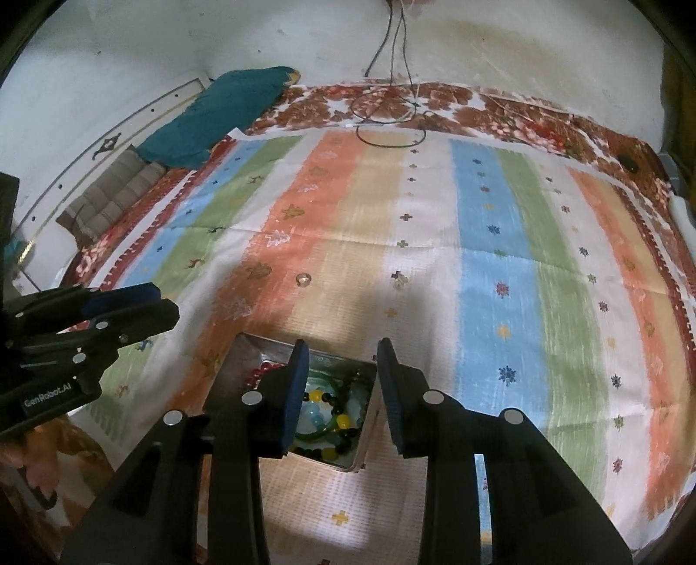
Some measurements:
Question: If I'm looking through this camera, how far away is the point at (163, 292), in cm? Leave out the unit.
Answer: 36.5

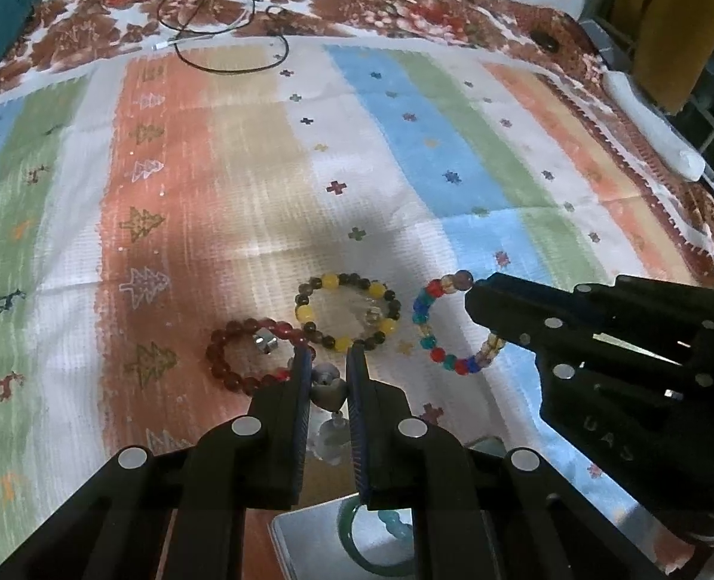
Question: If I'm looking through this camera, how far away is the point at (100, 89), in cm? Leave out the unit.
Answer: 35.9

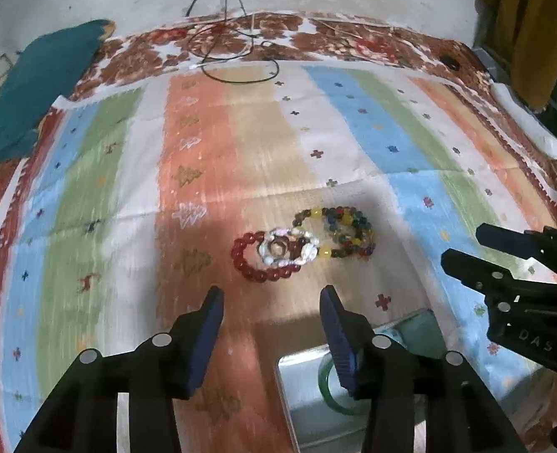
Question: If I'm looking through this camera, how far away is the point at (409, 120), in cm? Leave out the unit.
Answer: 46.1

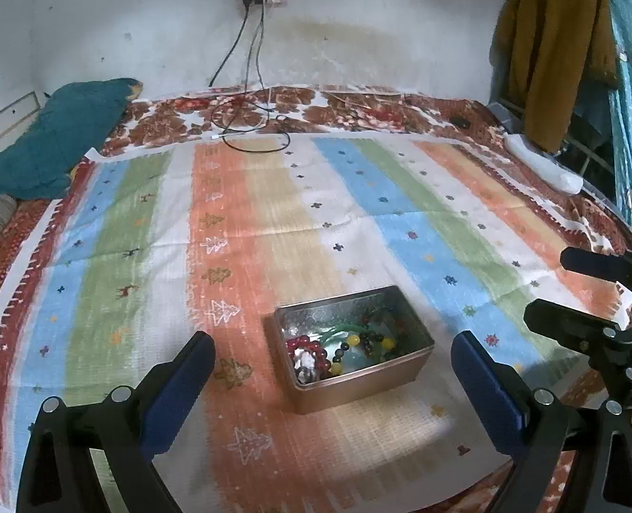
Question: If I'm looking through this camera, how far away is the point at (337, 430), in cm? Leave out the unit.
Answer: 24.6

